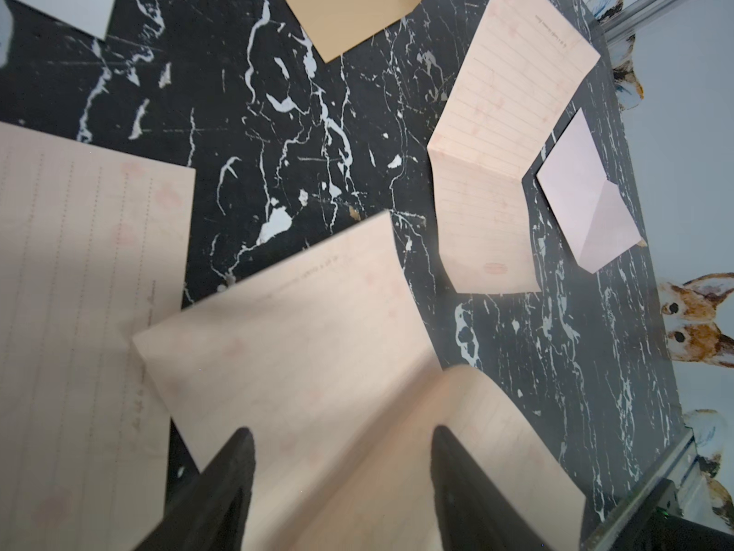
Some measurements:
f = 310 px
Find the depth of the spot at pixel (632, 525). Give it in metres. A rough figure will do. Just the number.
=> 0.35
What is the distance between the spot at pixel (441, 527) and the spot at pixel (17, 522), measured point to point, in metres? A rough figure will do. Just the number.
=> 0.12
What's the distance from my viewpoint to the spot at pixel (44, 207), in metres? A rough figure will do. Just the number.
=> 0.09
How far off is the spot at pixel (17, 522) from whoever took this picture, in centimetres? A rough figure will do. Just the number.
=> 8
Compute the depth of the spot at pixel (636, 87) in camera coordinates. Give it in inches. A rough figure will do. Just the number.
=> 25
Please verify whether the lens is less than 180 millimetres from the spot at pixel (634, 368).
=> No
